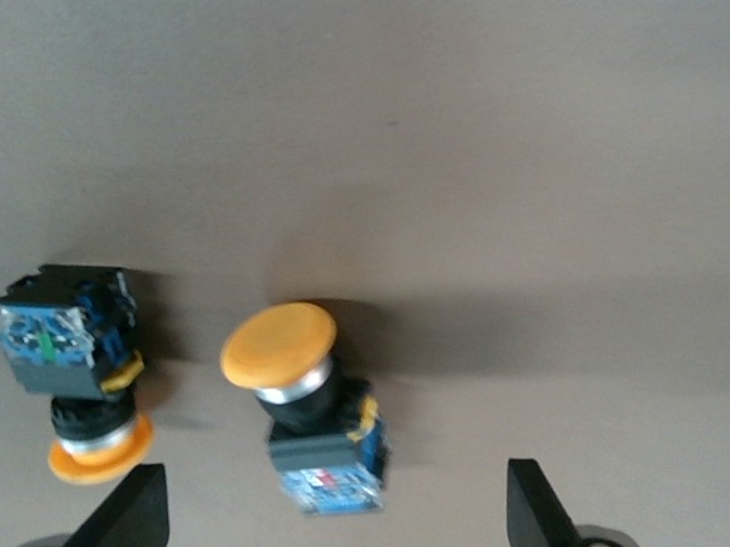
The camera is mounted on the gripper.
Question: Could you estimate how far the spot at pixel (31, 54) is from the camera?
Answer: about 6.9 inches

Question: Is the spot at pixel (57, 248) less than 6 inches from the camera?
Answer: no

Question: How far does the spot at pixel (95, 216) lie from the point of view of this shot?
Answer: about 7.9 inches

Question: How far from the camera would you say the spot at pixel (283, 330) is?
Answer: about 7.6 inches

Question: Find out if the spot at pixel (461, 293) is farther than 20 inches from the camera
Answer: no

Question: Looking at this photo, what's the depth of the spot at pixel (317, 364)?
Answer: about 7.4 inches

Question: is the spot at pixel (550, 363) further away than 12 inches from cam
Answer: no

